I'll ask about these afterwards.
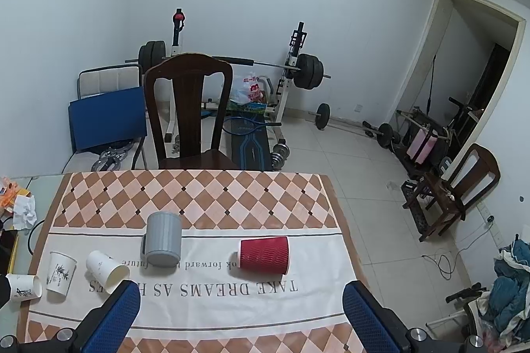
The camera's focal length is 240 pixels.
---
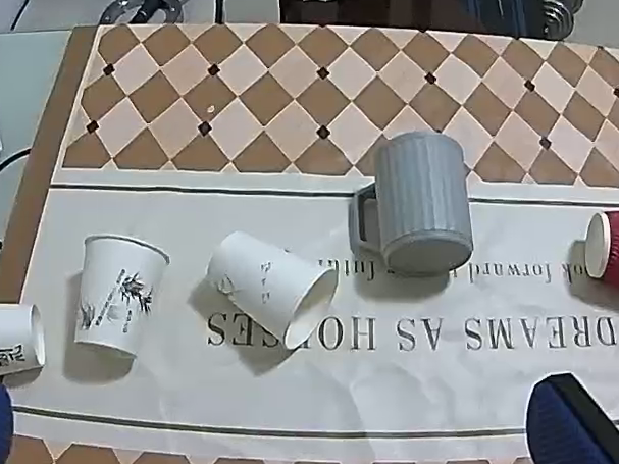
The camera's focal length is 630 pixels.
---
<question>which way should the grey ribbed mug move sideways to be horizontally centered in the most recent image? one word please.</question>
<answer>left</answer>
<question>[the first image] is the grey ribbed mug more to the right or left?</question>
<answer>left</answer>
